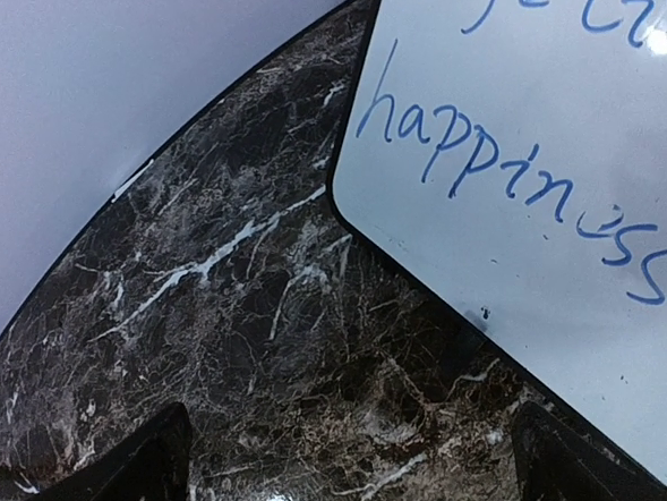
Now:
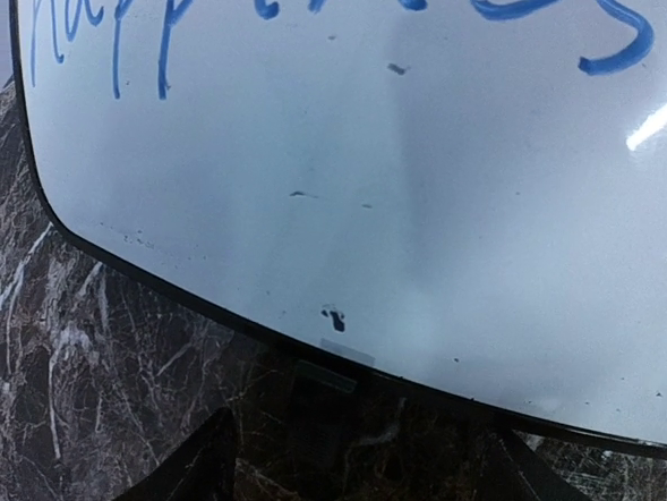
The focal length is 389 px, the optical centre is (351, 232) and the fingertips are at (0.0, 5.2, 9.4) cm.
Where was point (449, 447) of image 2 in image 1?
[505, 395]
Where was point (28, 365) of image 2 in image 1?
[268, 278]
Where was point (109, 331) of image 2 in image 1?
[343, 277]
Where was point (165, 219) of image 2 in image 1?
[424, 241]
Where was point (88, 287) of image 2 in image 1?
[335, 247]
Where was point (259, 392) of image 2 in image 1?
[425, 336]
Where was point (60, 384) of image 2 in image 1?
[293, 297]
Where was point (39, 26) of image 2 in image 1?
[375, 111]
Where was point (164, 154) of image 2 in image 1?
[438, 218]
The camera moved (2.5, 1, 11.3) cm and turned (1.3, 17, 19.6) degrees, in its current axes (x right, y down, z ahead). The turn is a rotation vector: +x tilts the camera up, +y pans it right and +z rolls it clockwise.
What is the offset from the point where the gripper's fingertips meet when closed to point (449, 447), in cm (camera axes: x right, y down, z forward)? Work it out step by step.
Same point in image 1: (505, 395)
Lens distortion: noticeable, but triangulation still works here
Without the rotation = (505, 395) rotated by (-1.3, -17, -19.6) degrees = (428, 353)
Disparity in y = 353 - 447 = -94 px
Pixels from centre = 353 - 232 = 121 px
Depth = (focal length * move down - pixels from centre * move ahead) / disparity = (389 * 1 - 121 * 11.3) / (-94) = (389 - 1367.3) / (-94) = -978.3 / (-94) = 10.4 cm
Right of the camera ~ 3.0 cm
Down from the camera ~ 6.6 cm
Offset = (right, down, depth) - fingertips = (3.0, 6.6, 10.4) - (0.0, 5.2, 9.4) = (3.0, 1.4, 1.0) cm
Is that point where the fingertips would close? maybe
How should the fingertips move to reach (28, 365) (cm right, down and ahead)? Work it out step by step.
Same point in image 1: (268, 278)
Lens distortion: too large to triangulate
Depth ~ 12.0 cm
Right of the camera ~ -13.9 cm
Down from the camera ~ 5.7 cm
Offset = (right, down, depth) - fingertips = (-13.9, 5.7, 12.0) - (0.0, 5.2, 9.4) = (-13.9, 0.5, 2.6) cm
Is that point where the fingertips would close? no
